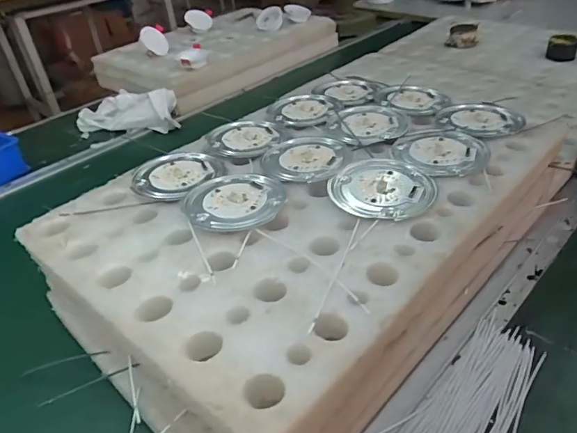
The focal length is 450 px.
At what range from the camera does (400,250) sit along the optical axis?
38.6 cm

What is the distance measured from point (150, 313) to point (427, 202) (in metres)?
0.269

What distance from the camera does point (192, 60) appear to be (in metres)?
1.002

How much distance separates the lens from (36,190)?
804 mm

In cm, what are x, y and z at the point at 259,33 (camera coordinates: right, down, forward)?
(-7.6, -49.2, 120.7)

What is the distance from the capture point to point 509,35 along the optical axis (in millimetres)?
1150

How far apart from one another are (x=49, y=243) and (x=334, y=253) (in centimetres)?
27.8

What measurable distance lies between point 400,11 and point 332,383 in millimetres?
1492

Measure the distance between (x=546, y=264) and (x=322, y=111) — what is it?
350mm

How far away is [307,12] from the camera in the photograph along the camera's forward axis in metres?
1.285

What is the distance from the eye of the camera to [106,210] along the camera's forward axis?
0.483 m

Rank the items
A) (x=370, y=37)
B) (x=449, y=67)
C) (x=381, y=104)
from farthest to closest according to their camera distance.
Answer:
(x=370, y=37), (x=449, y=67), (x=381, y=104)

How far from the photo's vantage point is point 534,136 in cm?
54.4

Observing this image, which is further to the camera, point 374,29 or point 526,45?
point 374,29

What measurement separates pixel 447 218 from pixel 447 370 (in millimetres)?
151

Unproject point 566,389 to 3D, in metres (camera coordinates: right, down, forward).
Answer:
(0.256, 0.160, 0.415)

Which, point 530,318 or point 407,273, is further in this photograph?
point 530,318

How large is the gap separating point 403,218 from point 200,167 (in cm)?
24.6

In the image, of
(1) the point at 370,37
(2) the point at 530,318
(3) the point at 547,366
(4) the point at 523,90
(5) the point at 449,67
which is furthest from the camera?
(1) the point at 370,37

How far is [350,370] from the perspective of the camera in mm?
300

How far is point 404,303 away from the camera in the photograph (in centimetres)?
34.1

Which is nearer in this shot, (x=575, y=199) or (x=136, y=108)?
(x=575, y=199)

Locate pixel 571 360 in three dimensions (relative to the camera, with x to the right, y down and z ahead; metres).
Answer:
(0.276, 0.140, 0.438)
